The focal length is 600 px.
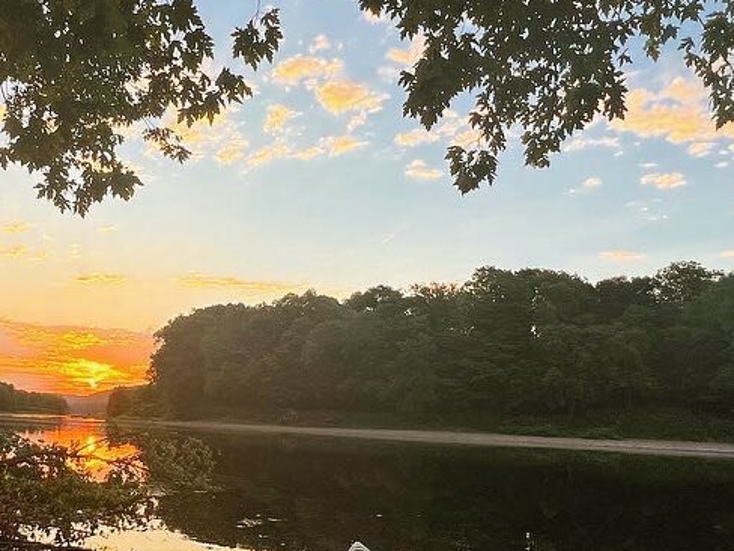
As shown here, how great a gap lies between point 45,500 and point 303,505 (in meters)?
9.68

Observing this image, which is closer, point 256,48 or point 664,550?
point 256,48

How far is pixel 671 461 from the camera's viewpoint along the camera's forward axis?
49.5 meters

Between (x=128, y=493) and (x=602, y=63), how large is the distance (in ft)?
52.9

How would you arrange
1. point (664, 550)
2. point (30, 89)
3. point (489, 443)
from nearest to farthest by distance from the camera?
point (30, 89) < point (664, 550) < point (489, 443)

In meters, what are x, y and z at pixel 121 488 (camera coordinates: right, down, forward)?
(-7.85, 6.74, 16.86)

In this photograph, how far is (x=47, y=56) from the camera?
7.25 meters

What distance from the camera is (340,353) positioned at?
79531 mm

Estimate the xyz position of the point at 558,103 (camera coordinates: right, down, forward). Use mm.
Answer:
(2356, -2168, 10074)

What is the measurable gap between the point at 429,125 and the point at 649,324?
3031 inches

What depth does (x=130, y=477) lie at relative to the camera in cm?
1973

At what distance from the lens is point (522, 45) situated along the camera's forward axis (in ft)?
29.5

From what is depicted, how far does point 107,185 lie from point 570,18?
21.5 feet

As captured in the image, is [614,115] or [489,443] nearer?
[614,115]

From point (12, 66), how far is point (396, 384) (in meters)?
68.5

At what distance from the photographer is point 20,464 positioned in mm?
16350

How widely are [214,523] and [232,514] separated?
1.59 metres

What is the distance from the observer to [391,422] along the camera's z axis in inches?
2949

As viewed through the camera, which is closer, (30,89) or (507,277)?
(30,89)

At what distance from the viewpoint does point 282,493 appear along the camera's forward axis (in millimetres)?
23249

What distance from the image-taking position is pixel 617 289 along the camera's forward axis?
288 ft

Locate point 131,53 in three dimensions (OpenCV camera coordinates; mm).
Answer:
(-2930, -2597, 7397)

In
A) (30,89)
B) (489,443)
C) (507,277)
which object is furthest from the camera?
(507,277)
